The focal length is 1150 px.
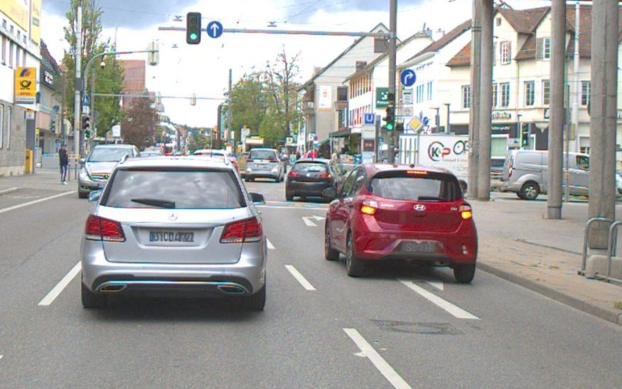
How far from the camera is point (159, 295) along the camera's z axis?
1015 centimetres

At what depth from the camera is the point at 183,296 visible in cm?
1032

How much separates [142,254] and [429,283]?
18.3 feet

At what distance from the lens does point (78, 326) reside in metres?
10.2

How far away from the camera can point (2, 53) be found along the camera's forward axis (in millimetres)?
51499

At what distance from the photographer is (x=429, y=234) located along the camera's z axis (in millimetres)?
14784

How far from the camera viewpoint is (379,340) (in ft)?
32.6

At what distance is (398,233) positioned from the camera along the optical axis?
14782mm

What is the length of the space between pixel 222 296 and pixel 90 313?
1.55 metres

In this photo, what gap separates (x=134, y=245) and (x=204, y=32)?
29.5 meters

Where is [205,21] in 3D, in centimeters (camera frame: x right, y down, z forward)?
(-365, -569, 3943)

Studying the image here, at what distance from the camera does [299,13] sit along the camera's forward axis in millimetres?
39892

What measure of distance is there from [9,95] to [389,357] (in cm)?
4755

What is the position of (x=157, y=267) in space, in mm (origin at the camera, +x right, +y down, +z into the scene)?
(-1368, 619, 10176)

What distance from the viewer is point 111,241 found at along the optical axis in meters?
10.2

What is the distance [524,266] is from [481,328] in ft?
21.1

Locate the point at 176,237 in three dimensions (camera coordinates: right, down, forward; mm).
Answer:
(-1201, 361, 10196)
